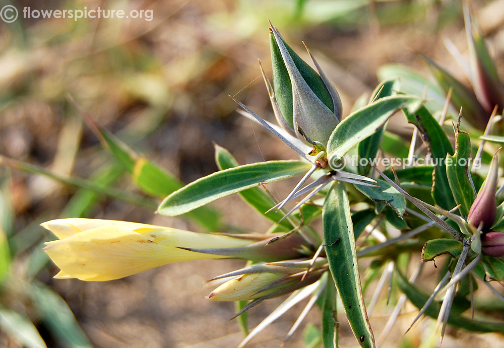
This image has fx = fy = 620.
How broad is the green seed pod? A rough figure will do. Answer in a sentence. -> I'd say 0.01 m.
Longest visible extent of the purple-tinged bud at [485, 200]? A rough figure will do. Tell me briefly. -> Around 0.01 m, longest side.
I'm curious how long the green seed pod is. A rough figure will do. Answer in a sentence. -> It comes to about 0.02 m.
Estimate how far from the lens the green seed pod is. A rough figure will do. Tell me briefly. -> Maybe 0.09 m.
